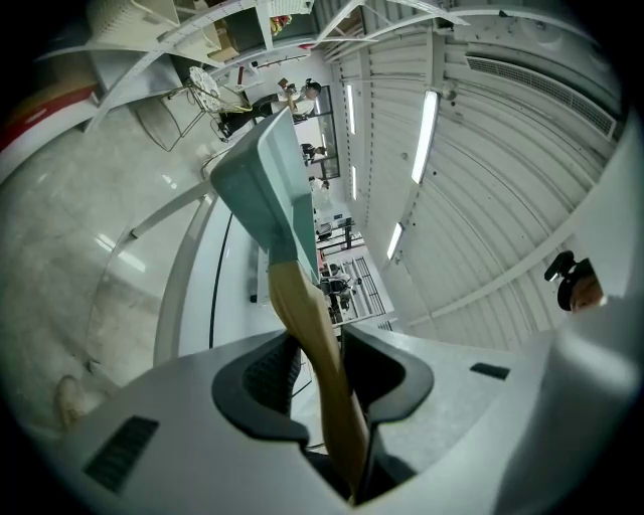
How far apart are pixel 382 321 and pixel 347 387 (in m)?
4.762

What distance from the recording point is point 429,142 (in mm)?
1293

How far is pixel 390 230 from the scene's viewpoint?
12.677 ft

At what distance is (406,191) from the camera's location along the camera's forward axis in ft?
8.876

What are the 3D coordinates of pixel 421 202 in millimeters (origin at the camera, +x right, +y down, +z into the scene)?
(1774, -909, 2349)

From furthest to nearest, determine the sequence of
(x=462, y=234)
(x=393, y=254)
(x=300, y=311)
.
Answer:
(x=393, y=254)
(x=462, y=234)
(x=300, y=311)

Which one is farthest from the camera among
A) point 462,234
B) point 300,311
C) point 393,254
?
point 393,254

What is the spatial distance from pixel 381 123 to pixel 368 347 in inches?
152.72

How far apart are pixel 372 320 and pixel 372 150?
466.1 centimetres

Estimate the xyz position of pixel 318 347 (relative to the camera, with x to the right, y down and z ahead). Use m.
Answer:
(-0.002, 0.059, 0.086)

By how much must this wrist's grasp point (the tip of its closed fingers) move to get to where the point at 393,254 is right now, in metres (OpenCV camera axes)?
(1.722, -0.021, 3.308)

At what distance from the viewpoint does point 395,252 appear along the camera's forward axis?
369.0cm

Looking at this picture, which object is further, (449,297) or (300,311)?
(449,297)

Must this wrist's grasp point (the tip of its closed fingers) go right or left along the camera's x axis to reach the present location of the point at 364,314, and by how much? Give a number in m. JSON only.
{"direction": "right", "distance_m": 1.247}

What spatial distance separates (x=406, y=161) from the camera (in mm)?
2343

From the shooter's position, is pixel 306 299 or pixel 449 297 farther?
pixel 449 297

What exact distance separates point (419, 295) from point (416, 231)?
59.64 inches

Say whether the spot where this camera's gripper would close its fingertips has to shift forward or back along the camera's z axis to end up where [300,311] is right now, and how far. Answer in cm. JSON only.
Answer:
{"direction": "back", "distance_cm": 2.2}

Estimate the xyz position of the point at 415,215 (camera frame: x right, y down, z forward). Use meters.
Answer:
(1.824, -0.739, 2.643)

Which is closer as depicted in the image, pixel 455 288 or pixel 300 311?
pixel 300 311

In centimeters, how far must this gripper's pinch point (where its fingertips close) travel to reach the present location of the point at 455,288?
292.6

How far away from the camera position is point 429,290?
108.50 inches

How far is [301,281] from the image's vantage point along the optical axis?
3.51 inches

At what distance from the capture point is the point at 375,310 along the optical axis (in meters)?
4.175

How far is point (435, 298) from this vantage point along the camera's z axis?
2.587m

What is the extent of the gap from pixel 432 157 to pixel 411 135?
0.609 meters

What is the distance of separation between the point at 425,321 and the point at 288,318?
13.556 feet
